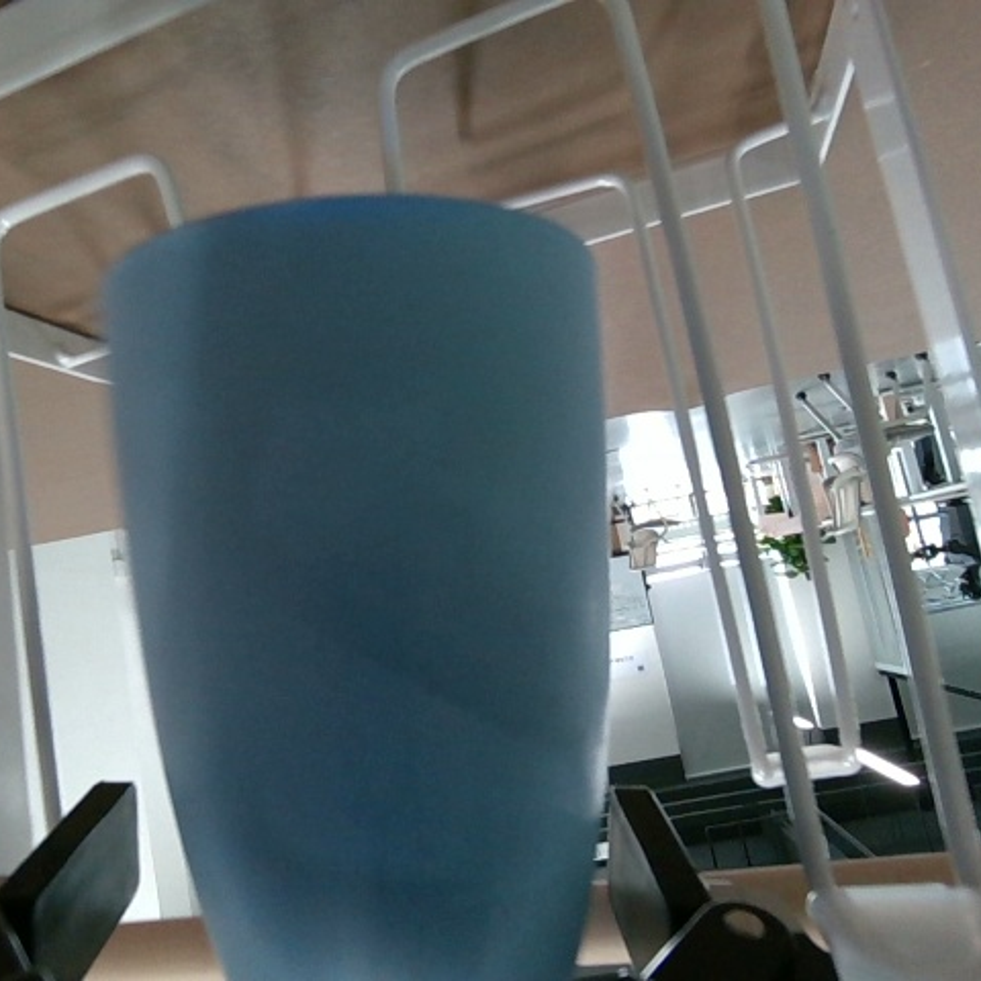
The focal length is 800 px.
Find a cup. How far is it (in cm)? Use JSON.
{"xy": [366, 593], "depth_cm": 10.0}
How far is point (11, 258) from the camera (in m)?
0.193
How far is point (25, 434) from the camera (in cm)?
33.5
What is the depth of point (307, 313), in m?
0.096
